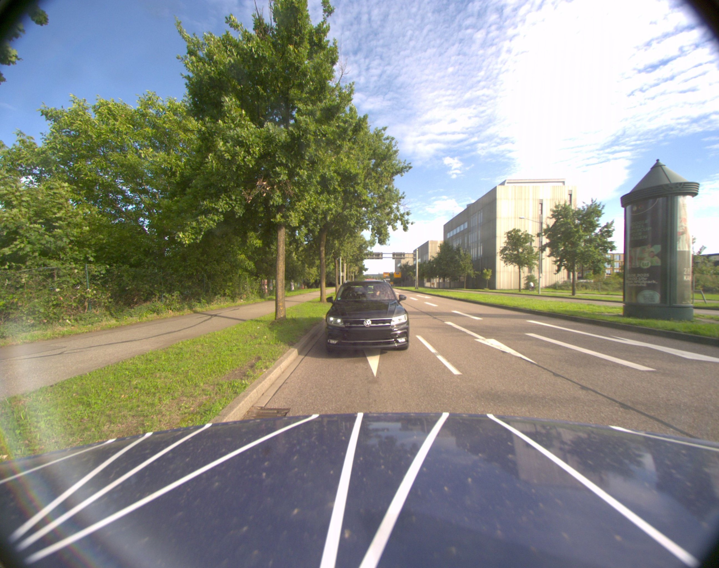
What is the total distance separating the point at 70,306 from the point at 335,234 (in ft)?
50.6

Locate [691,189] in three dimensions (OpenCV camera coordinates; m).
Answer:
(10.22, -3.01, 7.80)

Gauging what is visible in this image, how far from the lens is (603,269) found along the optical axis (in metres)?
24.9

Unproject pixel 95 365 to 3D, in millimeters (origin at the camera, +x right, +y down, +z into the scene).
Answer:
(-5075, 1510, 4821)

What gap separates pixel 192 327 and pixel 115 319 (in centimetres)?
215

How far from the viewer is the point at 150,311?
31.0 ft

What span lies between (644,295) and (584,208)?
25.9 metres

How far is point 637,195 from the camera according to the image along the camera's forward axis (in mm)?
8445

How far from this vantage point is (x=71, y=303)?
7551 mm

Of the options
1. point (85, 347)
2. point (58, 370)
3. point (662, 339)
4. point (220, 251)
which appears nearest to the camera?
point (58, 370)

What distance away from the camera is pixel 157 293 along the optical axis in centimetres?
965

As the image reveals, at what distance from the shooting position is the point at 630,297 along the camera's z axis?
8747 mm

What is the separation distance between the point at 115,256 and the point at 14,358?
17.9 ft

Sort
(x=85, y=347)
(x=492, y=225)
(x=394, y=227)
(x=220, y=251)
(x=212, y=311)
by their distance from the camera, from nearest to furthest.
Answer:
(x=85, y=347) < (x=212, y=311) < (x=220, y=251) < (x=394, y=227) < (x=492, y=225)

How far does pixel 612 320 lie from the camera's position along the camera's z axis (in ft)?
28.7

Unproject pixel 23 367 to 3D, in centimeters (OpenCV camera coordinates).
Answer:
(-615, 146, 460)

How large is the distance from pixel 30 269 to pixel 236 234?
238 inches

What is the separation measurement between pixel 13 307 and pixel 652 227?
17.4m

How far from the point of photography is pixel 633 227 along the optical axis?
867cm

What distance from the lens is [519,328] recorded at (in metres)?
8.80

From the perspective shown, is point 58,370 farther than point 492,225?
No

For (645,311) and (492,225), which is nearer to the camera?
(645,311)
